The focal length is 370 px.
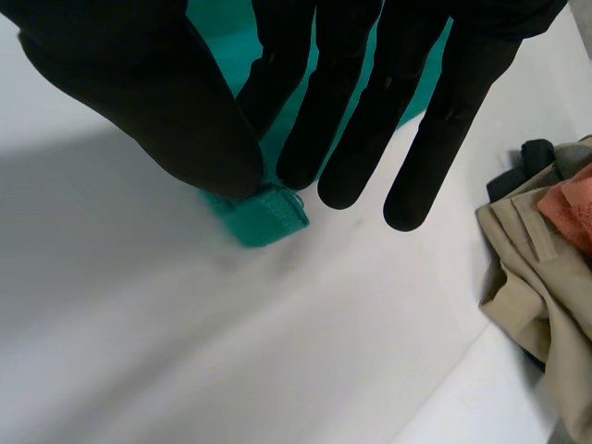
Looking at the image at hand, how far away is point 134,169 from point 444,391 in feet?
0.842

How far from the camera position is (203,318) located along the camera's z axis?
7.19 inches

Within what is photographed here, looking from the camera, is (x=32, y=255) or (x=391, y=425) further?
(x=391, y=425)

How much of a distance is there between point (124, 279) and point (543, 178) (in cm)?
34.9

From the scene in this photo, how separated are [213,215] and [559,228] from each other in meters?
0.246

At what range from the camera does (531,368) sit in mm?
328

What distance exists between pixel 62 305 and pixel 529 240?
31.3 cm

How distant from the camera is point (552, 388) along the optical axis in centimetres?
28.9

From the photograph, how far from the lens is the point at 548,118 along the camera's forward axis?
0.441 metres

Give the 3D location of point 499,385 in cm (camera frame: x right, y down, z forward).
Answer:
(17.2, 13.9, 30.1)

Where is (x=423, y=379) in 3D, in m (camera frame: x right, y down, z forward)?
(0.092, 0.113, 0.256)

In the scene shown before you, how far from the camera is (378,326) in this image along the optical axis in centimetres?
24.3

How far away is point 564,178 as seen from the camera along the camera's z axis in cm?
31.8

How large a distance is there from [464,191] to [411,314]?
0.130 m

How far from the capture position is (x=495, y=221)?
11.98 inches

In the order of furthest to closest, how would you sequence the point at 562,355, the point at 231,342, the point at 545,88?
1. the point at 545,88
2. the point at 562,355
3. the point at 231,342

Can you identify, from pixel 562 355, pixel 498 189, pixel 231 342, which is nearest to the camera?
pixel 231 342

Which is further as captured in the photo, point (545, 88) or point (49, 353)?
point (545, 88)

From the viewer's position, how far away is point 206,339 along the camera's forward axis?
0.181 meters

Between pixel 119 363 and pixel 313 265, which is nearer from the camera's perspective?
pixel 119 363

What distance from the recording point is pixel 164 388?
167 millimetres

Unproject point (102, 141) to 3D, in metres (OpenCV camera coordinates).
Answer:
(-0.091, -0.037, 0.173)

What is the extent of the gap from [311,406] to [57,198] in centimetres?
16.9
